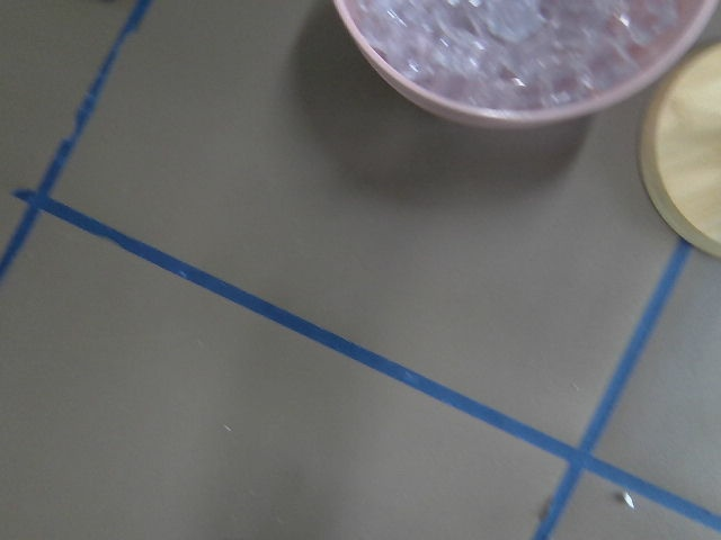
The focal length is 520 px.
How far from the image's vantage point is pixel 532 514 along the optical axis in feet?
1.098

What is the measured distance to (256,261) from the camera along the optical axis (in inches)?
13.66

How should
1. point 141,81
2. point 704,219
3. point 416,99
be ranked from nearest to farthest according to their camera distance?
point 416,99
point 704,219
point 141,81

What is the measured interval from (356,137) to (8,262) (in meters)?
0.249

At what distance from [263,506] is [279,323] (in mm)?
120

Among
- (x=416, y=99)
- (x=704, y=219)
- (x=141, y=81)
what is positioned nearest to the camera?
(x=416, y=99)

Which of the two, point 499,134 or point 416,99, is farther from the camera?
point 499,134

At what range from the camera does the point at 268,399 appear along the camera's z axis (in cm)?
34.3

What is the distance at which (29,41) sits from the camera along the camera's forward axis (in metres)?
0.357

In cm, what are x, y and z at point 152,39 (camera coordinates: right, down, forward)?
(-14.3, -15.6, 35.5)

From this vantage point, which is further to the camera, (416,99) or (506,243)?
(506,243)

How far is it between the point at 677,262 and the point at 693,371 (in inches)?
2.81

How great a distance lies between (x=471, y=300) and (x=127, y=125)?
260mm

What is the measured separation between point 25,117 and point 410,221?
0.894 ft

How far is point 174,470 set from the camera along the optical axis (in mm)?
342

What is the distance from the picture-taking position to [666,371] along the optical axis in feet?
1.105

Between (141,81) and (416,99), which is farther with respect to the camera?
(141,81)

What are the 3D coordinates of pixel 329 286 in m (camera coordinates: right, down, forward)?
(-0.021, 0.012, 0.345)

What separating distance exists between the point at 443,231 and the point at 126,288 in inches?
8.44

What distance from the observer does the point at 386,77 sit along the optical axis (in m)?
0.284

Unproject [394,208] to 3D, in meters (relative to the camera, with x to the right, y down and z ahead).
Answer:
(0.022, -0.040, 0.346)

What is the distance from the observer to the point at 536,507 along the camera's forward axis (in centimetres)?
33.5

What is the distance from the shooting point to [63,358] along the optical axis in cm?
34.7
